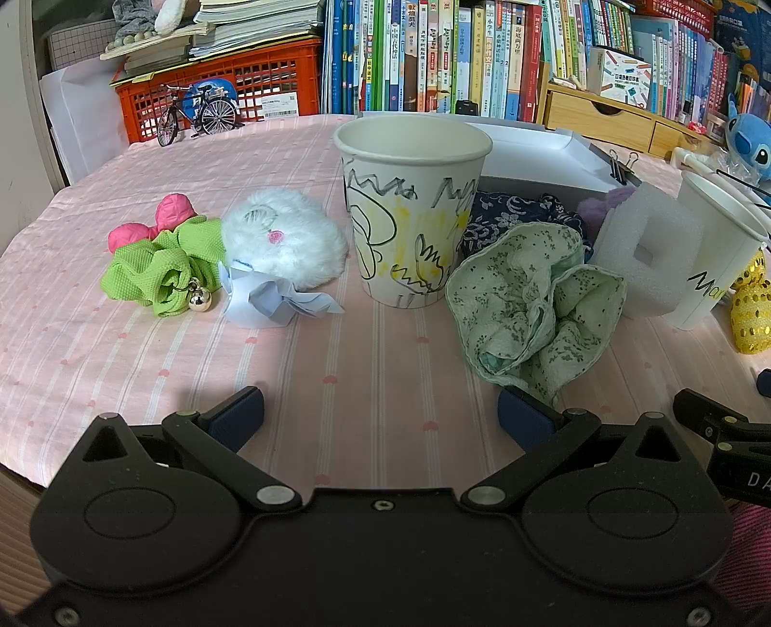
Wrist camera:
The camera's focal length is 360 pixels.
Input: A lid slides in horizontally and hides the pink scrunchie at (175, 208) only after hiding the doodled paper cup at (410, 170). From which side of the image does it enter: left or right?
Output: right
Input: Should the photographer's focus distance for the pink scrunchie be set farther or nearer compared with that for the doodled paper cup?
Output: farther
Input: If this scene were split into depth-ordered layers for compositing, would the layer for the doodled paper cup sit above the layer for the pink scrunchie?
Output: yes
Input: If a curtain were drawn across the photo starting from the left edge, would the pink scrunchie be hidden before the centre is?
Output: yes
